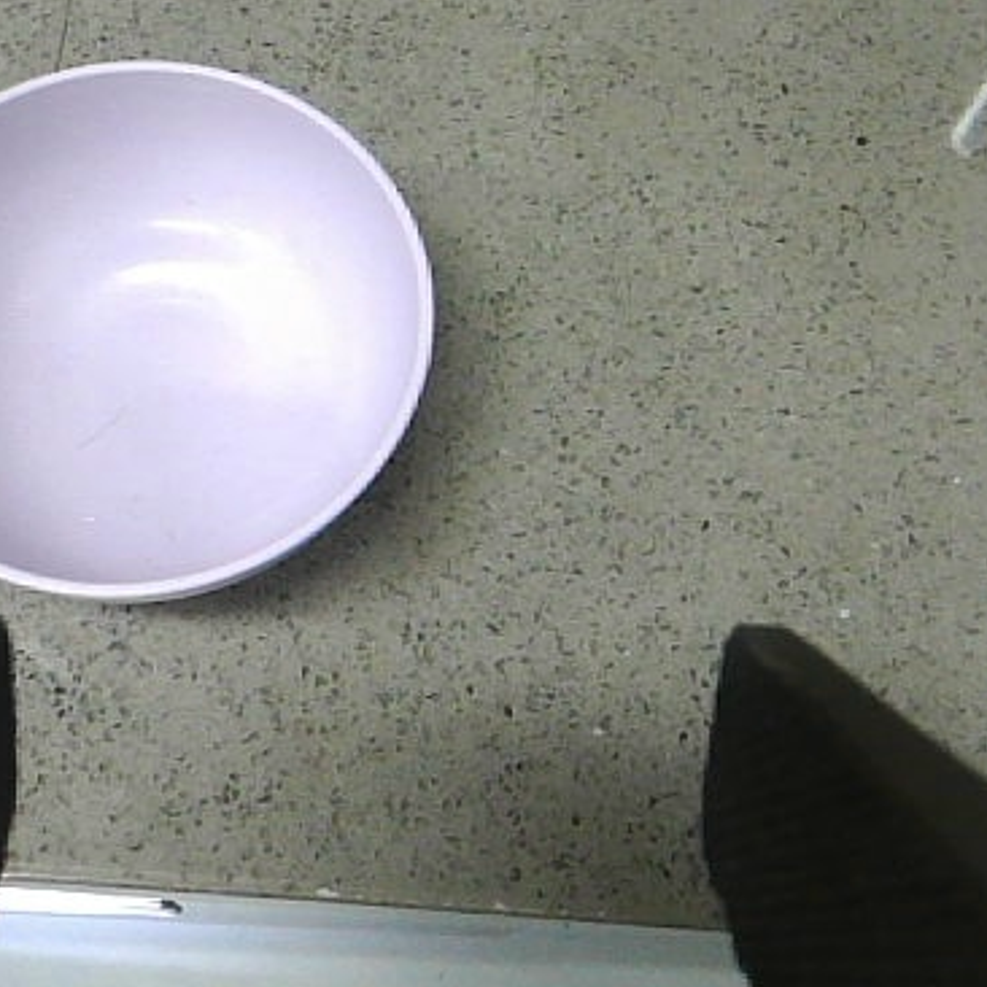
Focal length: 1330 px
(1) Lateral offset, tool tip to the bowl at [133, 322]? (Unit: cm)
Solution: For the fingers to line up with the bowl at [133, 322], the hand should shift 5.9 cm left.
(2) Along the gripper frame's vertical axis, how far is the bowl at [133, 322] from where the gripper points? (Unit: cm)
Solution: The up/down offset of the bowl at [133, 322] from the tool axis, in the end effector's frame, is 3.8 cm down.
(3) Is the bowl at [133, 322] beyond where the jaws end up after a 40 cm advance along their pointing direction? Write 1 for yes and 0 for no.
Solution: 0
